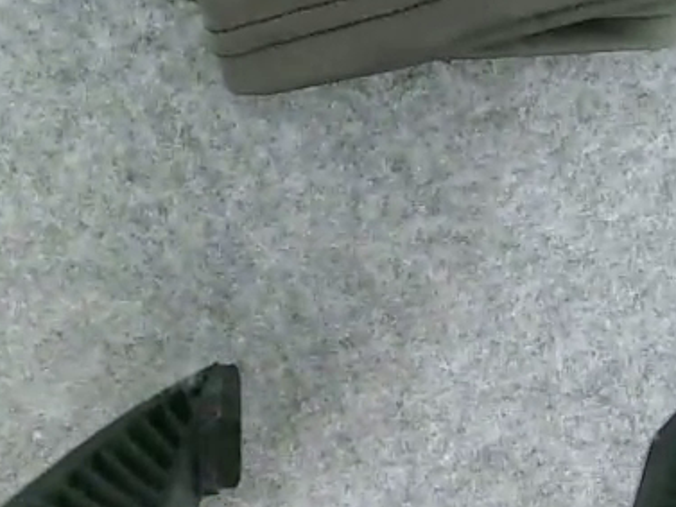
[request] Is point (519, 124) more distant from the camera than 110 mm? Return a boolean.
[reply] true
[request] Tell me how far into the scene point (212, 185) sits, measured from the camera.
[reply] 231 mm from the camera.
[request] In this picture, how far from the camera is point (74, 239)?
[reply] Maybe 232 mm.
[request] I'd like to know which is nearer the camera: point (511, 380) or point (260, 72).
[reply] Point (260, 72), it seems.
